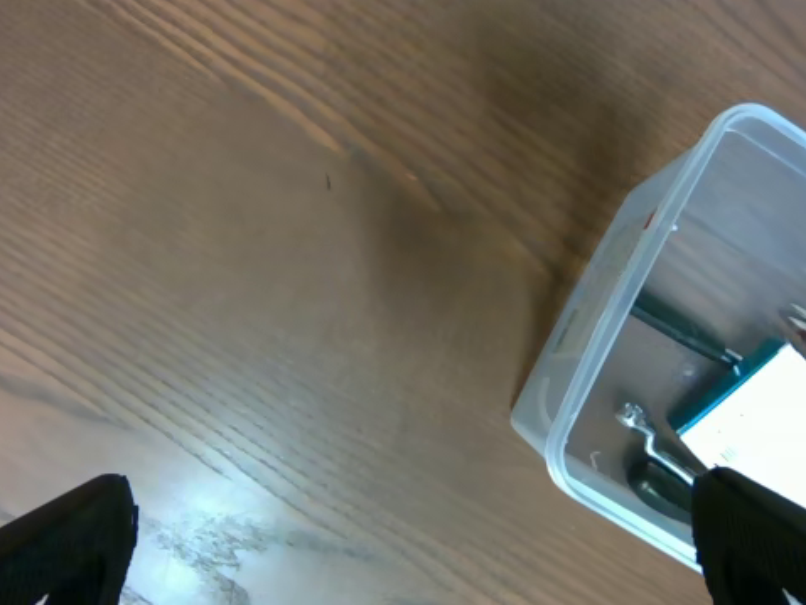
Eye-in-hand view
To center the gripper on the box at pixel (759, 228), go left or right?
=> The box at pixel (759, 228)? right.
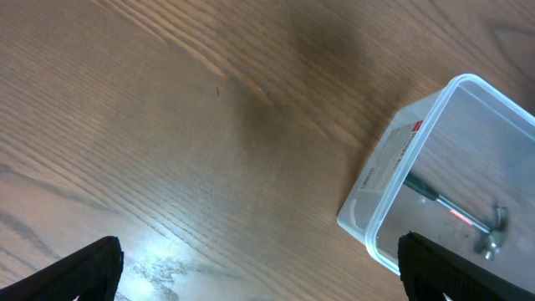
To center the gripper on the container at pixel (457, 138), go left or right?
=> The container at pixel (457, 138)? right.
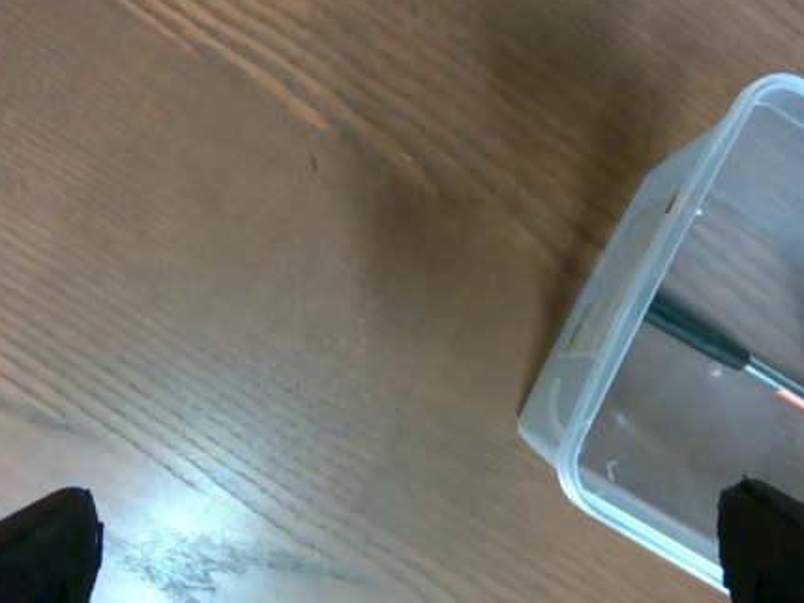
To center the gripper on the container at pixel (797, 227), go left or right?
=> The container at pixel (797, 227)? right.
